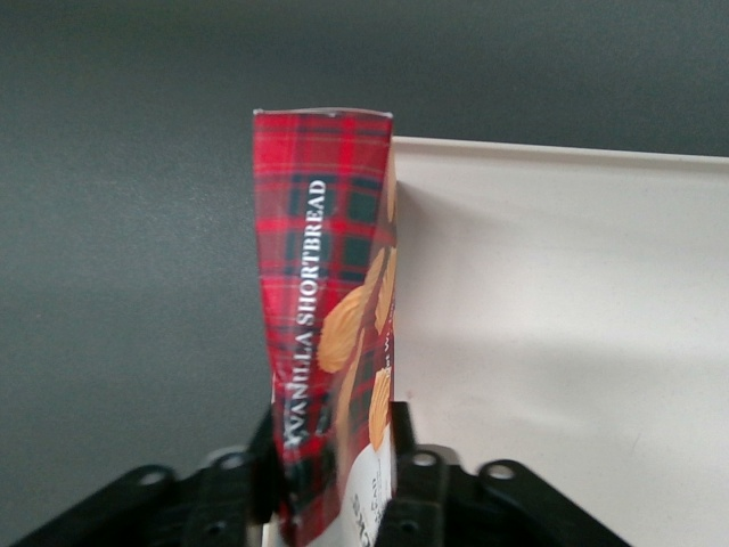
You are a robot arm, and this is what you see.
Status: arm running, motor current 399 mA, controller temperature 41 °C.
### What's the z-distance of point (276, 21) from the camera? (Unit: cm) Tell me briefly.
Somewhere near 23.5cm.

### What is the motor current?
399 mA

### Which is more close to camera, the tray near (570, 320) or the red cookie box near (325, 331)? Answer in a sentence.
The red cookie box is nearer the lens.

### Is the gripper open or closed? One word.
Closed

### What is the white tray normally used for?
Holding or carrying items

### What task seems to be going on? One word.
Packing

